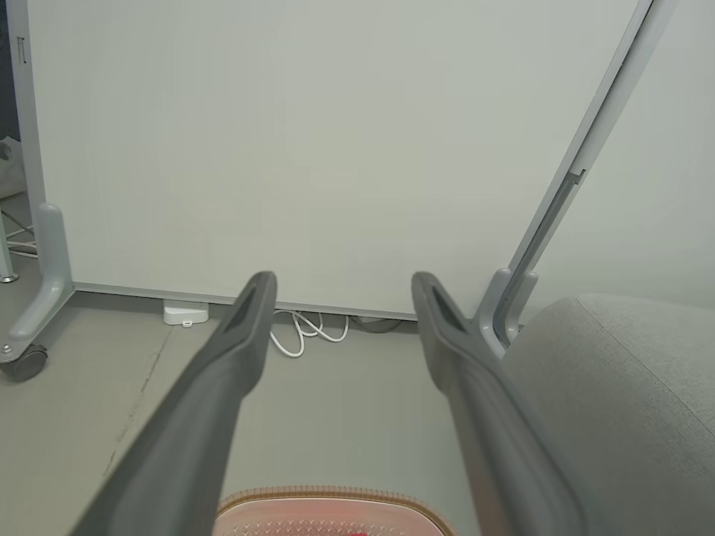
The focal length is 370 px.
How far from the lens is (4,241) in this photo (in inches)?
29.59

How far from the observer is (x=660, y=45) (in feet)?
2.098

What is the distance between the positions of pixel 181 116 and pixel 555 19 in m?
0.658

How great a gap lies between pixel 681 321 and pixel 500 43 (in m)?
0.541

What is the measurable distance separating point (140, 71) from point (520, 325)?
39.36 inches

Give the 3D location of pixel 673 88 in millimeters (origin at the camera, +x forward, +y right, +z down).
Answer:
(684, 631, -359)

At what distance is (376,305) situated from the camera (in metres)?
0.870

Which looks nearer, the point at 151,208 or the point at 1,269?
the point at 151,208

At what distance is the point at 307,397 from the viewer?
27.99 inches

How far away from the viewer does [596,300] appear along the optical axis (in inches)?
23.60

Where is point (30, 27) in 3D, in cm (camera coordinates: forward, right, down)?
(49.2, -47.9, -35.2)

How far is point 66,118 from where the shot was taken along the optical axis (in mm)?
563

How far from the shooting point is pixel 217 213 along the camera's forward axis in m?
0.687

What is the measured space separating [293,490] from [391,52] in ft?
2.121

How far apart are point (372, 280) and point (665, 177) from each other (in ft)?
2.309

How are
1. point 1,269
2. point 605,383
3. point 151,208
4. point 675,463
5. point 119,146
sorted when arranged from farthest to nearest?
1. point 1,269
2. point 151,208
3. point 119,146
4. point 605,383
5. point 675,463

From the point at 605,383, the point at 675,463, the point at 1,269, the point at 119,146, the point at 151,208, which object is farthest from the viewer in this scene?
the point at 1,269

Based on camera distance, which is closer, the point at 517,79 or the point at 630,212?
the point at 517,79

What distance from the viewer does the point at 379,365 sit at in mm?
833

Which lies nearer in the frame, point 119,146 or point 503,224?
point 119,146

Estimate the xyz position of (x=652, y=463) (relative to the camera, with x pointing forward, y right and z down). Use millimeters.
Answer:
(408, 339, 226)

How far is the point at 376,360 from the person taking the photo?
84.3 centimetres

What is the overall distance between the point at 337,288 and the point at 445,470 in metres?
0.412
